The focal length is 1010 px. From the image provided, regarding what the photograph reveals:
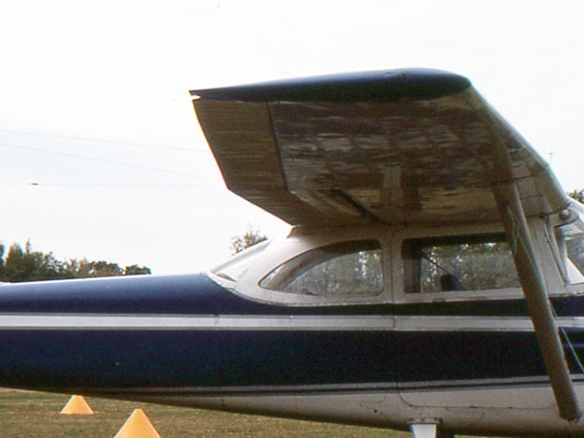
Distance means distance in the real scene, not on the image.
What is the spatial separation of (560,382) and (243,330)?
7.77 ft

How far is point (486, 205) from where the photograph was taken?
7.26m

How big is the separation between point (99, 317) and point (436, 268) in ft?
8.72

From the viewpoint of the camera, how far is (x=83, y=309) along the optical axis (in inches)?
312

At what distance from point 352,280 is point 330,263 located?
8.6 inches

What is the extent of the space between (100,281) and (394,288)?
7.86 feet

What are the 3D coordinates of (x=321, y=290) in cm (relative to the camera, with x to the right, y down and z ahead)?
(23, 55, 770)

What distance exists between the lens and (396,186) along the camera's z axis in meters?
6.90

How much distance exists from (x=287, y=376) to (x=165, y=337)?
1.00 meters

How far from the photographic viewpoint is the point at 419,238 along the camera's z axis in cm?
756

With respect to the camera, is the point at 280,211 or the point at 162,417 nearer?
the point at 280,211

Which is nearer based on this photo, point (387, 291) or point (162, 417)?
point (387, 291)

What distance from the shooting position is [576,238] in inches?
295

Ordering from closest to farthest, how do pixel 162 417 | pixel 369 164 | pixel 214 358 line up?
pixel 369 164 < pixel 214 358 < pixel 162 417

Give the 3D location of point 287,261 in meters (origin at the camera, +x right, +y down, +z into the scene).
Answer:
(-0.04, 0.34, 7.83)

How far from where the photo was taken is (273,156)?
645 cm

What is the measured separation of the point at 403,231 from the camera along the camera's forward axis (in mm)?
7607

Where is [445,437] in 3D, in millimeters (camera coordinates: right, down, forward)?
(1236, 1767, 8111)

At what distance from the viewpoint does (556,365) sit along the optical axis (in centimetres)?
691

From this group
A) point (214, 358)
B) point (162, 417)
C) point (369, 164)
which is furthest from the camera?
point (162, 417)

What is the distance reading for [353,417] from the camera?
764 centimetres

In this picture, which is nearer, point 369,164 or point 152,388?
point 369,164

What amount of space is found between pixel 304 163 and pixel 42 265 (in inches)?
2174
